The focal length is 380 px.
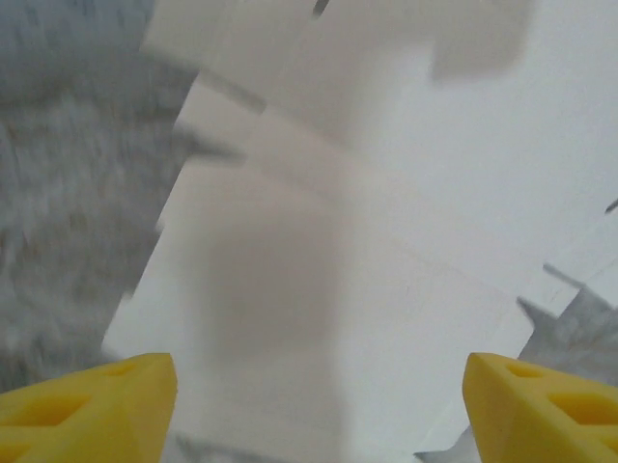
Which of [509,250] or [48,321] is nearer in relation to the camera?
[509,250]

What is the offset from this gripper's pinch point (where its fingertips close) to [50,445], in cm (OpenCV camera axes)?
(-4.0, -0.4, -3.8)

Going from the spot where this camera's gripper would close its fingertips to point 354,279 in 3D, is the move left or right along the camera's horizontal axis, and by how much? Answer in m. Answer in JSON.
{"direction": "right", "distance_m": 0.023}

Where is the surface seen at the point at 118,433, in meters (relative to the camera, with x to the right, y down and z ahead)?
(-0.036, 0.037, 0.069)

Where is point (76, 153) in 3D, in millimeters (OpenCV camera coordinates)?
(-235, -78, 373)

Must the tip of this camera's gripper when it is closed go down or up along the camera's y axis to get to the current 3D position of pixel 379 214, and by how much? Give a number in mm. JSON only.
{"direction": "up", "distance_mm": 45}

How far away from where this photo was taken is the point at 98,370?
8.0 cm

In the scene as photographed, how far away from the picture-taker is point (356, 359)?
24.0 centimetres

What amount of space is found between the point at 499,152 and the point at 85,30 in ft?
1.59

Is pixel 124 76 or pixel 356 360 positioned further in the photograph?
pixel 124 76

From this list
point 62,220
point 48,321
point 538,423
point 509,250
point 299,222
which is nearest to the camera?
point 538,423

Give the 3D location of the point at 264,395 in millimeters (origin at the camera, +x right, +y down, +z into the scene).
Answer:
(-31, 101, 233)

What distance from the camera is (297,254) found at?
21.1 centimetres

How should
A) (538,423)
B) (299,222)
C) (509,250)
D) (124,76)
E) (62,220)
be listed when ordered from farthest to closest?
(124,76) → (62,220) → (509,250) → (299,222) → (538,423)

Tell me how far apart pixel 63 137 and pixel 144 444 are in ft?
1.31

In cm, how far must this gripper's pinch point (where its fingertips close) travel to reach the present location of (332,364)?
15.4

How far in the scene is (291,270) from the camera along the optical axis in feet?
0.71

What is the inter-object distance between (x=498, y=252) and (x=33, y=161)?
421 millimetres

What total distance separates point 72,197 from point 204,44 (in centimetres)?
22.6

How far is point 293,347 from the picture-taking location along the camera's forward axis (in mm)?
232

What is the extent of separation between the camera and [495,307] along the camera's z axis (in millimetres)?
249

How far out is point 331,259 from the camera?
215mm

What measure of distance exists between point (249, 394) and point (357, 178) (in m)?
0.14

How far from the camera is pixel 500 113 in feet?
0.62

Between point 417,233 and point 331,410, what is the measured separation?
130mm

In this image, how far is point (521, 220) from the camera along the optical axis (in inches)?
8.96
